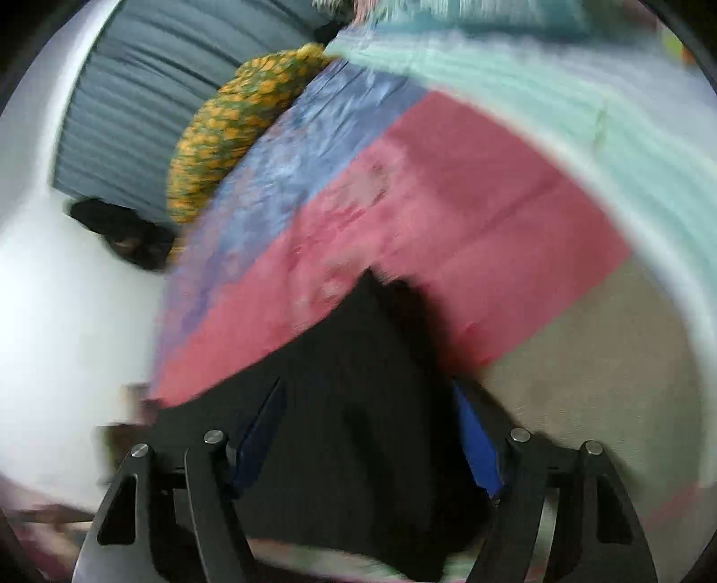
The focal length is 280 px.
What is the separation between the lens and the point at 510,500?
4.6cm

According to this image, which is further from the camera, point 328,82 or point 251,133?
point 251,133

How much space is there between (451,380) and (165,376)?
63.0cm

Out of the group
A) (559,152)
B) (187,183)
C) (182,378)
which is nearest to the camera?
(559,152)

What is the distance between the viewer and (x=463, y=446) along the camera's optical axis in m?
0.082

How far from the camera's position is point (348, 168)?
208 mm

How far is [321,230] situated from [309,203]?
5.7 cm

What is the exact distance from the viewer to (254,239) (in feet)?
1.052

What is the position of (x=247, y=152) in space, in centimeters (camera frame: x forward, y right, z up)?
(75.0, -37.7, 51.3)

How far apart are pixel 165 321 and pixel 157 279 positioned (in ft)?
6.629

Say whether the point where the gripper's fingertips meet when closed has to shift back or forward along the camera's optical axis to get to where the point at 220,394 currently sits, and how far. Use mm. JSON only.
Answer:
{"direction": "forward", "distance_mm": 64}

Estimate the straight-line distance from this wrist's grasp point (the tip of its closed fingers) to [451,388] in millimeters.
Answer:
47

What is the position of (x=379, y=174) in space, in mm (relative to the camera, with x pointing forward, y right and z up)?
(172, 12, 90)

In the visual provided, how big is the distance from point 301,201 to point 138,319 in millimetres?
2507

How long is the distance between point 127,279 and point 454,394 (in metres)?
2.832

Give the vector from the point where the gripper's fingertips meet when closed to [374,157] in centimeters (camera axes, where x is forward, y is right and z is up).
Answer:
(5.5, 0.9, 14.8)

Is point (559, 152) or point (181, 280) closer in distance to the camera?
point (559, 152)

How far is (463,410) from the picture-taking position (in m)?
0.087

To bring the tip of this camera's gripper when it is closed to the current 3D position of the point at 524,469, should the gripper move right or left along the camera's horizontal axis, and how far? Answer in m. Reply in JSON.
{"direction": "right", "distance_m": 0.042}

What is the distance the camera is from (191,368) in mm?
342

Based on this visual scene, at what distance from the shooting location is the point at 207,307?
0.373 meters

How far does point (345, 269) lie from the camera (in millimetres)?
163

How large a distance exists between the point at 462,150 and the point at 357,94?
26.0cm

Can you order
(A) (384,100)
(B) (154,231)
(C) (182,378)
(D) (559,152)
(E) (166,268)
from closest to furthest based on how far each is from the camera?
(D) (559,152) < (A) (384,100) < (C) (182,378) < (B) (154,231) < (E) (166,268)

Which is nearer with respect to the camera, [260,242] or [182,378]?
[260,242]

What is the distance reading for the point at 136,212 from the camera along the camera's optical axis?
179.5 cm

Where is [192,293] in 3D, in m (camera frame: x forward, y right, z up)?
(0.505, -0.359, 0.029)
